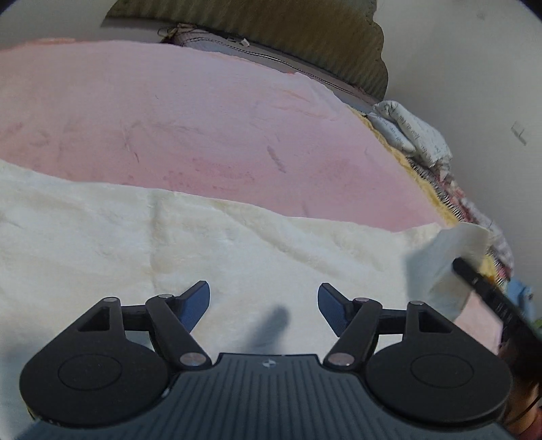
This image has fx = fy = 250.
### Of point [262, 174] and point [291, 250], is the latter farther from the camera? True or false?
False

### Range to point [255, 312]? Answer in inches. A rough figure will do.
Around 6 in

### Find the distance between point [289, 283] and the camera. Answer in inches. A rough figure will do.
Around 8 in

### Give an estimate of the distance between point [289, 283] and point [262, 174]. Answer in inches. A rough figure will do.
Around 5 in

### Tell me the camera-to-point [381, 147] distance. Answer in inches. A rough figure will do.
Around 24 in

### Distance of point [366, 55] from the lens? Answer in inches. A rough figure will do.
Around 58 in

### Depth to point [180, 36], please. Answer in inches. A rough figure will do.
Around 32 in

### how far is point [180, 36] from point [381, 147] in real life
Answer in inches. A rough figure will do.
Around 37 in

